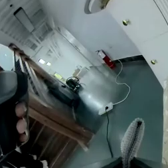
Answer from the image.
Operator: How far away does the surface at <76, 48> sit from the point where this was shot? Report lengths in inches.
Robot: approx. 149.3 inches
Operator: depth from camera for the grey cloth seen at <130, 140>
Report lengths in inches.
Robot: approx. 3.2 inches
Operator: Tell me: the surface at <142, 76> or the surface at <126, 38>, which is nearer the camera?
Robot: the surface at <142, 76>
